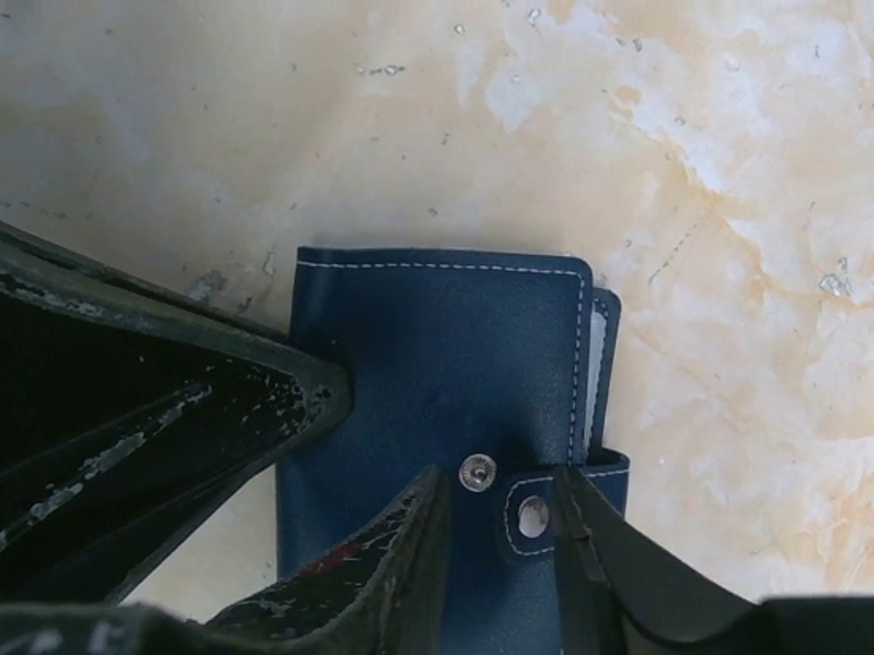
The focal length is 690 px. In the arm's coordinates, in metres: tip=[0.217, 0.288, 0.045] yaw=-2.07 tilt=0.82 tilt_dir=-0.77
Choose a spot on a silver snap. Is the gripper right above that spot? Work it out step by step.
Silver snap: pixel (477, 467)
Going straight down, the gripper lands at: (487, 465)
Error right in the picture ≈ -0.002 m
Error up in the picture ≈ 0.000 m
Picture right, in the arm's axes = (cos(yaw), sin(yaw)) = (cos(-2.07), sin(-2.07)) = (-0.479, -0.878)
Picture up, in the arm's axes = (-sin(yaw), cos(yaw)) = (0.878, -0.479)
Move = error right × picture right + error up × picture up = -0.002 × (-0.479, -0.878) + 0.000 × (0.878, -0.479) = (0.001, 0.002) m
Target = tip + move = (0.217, 0.288) + (0.001, 0.002) = (0.218, 0.290) m
Distance to move = √(0.001² + 0.002²) = 0.002 m
Lined up (within 0.02 m)? 0.002 < 0.02, so yes
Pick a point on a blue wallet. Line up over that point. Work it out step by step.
Blue wallet: pixel (467, 336)
Going straight down, the gripper lands at: (487, 465)
Error right in the picture ≈ -0.005 m
Error up in the picture ≈ 0.030 m
Picture right, in the arm's axes = (cos(yaw), sin(yaw)) = (cos(-2.07), sin(-2.07)) = (-0.479, -0.878)
Picture up, in the arm's axes = (-sin(yaw), cos(yaw)) = (0.878, -0.479)
Move = error right × picture right + error up × picture up = -0.005 × (-0.479, -0.878) + 0.030 × (0.878, -0.479) = (0.029, -0.010) m
Target = tip + move = (0.217, 0.288) + (0.029, -0.010) = (0.246, 0.278) m
Distance to move = √(0.029² + (-0.010)²) = 0.031 m
Lined up before the move (within 0.02 m)? 0.031 ≥ 0.02, so no
